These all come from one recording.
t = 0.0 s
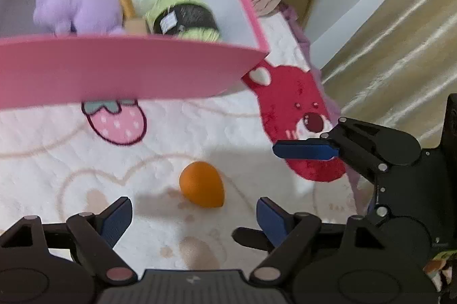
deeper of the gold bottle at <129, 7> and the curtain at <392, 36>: the curtain
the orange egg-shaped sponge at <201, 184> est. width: 45 millimeters
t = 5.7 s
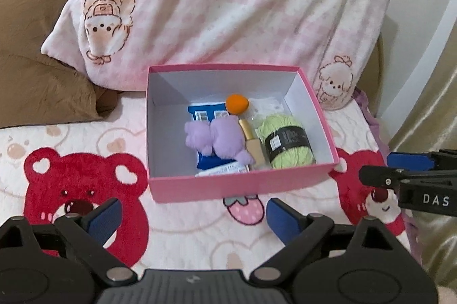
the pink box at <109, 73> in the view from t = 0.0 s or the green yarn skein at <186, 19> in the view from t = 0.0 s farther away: the green yarn skein
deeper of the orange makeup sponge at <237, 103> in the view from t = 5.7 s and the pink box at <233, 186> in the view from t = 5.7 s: the orange makeup sponge
